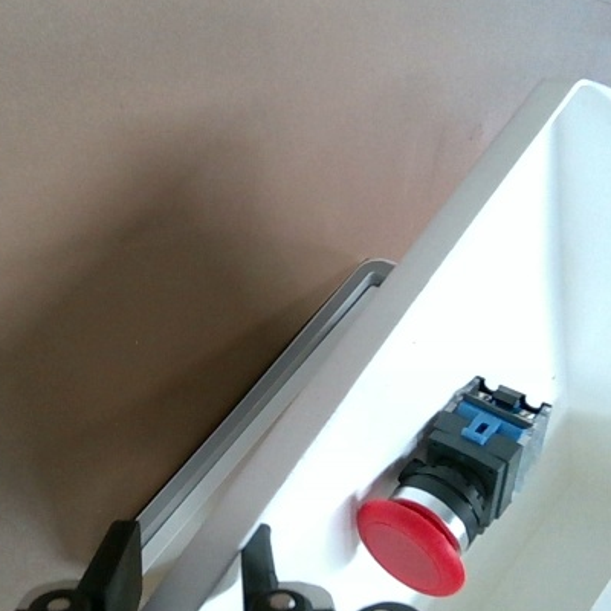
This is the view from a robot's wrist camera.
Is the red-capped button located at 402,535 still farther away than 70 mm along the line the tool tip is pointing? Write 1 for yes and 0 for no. 0
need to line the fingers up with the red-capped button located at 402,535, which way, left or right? Easy: right.
